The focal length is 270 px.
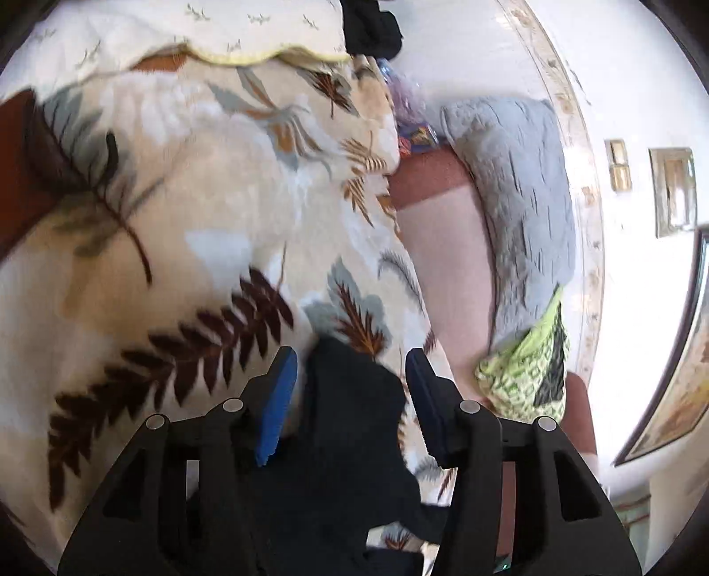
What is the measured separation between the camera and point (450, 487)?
0.59 m

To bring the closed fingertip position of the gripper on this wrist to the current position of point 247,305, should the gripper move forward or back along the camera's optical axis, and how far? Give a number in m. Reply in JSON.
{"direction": "forward", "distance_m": 0.048}

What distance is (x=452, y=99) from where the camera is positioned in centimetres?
57.9

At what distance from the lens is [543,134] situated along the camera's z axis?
17.61 inches

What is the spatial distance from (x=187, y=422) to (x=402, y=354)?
36.9 cm

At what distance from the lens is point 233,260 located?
153 millimetres

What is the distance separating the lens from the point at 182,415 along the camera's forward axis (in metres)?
0.12

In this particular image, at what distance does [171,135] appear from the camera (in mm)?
124

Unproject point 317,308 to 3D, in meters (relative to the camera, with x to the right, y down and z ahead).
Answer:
(-0.031, 0.017, 0.249)

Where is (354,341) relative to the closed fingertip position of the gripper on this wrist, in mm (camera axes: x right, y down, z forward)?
(3, 21, 160)

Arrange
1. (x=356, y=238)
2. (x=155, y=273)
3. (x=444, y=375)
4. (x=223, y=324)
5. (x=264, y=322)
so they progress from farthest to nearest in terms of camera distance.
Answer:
(x=444, y=375)
(x=356, y=238)
(x=264, y=322)
(x=223, y=324)
(x=155, y=273)

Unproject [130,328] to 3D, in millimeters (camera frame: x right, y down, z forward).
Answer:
(-99, 18, 92)

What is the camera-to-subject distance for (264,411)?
7.8cm

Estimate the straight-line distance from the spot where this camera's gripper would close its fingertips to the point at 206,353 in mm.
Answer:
85

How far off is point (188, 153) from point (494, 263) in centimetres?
61.3

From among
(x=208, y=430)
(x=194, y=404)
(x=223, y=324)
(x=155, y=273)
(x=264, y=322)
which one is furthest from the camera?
(x=264, y=322)

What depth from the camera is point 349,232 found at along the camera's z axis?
32.7 cm

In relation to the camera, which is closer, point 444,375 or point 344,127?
point 344,127

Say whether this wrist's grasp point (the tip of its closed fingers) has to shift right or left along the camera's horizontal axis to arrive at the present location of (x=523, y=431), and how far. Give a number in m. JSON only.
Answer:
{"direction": "right", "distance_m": 0.056}

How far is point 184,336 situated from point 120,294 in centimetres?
4.5

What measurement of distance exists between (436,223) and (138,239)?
53.5 centimetres

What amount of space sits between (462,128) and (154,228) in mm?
539

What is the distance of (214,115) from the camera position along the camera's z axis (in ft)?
0.51

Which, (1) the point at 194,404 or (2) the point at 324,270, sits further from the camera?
(2) the point at 324,270

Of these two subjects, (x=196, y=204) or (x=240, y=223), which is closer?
(x=196, y=204)

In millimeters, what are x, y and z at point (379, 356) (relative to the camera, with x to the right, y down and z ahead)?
(35, 83, 328)

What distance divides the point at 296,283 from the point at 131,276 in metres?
0.15
